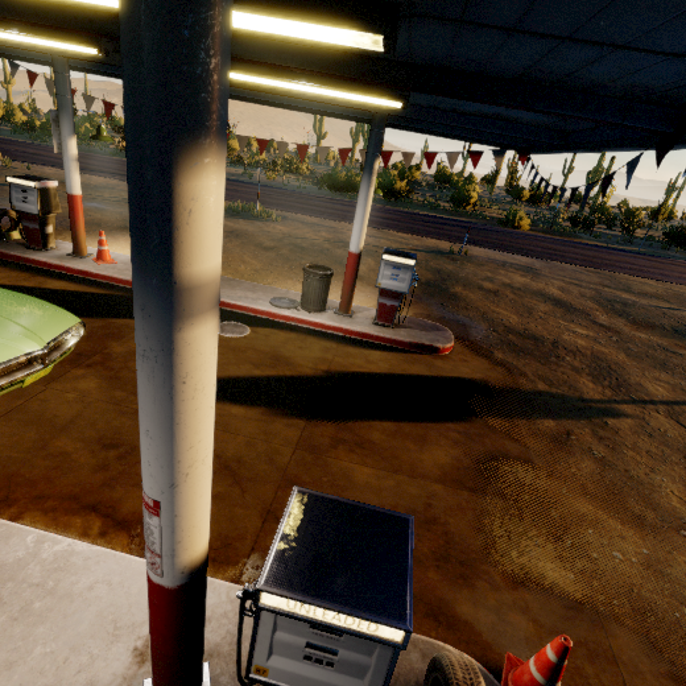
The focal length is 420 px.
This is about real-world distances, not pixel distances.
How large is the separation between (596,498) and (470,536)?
213 centimetres

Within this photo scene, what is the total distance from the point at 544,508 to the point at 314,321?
17.3 feet

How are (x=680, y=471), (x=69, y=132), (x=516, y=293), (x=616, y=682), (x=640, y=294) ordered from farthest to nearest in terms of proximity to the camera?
(x=640, y=294) > (x=516, y=293) > (x=69, y=132) > (x=680, y=471) > (x=616, y=682)

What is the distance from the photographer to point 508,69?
3736 millimetres

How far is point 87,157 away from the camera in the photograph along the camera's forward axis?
25.9 meters

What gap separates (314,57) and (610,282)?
15.9m

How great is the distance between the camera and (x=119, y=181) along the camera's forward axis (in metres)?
19.9

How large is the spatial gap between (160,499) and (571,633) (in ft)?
12.9

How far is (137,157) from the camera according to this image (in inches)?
45.6

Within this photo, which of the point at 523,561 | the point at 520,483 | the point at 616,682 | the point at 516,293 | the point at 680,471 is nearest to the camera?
the point at 616,682

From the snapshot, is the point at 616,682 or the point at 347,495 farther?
the point at 347,495

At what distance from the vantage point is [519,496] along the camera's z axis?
5.24m

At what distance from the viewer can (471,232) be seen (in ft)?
71.5

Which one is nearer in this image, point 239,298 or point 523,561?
point 523,561

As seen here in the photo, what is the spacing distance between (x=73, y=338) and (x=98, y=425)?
1340mm

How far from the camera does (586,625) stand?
12.4 ft

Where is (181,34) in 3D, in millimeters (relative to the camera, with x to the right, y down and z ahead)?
(-394, -750, 1041)

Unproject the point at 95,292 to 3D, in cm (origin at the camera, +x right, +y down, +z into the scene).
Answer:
(-503, -102, 856)

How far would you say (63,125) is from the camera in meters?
8.57

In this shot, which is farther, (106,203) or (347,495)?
(106,203)

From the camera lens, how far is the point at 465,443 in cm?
600

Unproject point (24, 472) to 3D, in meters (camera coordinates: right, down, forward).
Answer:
(-3.24, 1.33, 4.24)

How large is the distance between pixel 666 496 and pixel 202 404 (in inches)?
263
